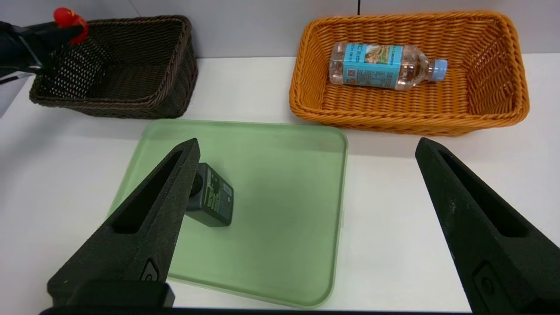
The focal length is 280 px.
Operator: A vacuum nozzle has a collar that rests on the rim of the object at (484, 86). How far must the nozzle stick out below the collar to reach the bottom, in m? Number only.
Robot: 0.074
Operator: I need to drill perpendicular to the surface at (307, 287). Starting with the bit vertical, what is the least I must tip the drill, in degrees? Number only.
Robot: 1
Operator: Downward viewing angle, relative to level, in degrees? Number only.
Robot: 61
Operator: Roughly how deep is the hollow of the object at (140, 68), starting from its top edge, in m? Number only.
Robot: 0.100
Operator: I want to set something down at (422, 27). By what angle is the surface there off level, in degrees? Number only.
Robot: 73
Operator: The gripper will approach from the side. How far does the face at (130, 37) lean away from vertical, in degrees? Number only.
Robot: 4
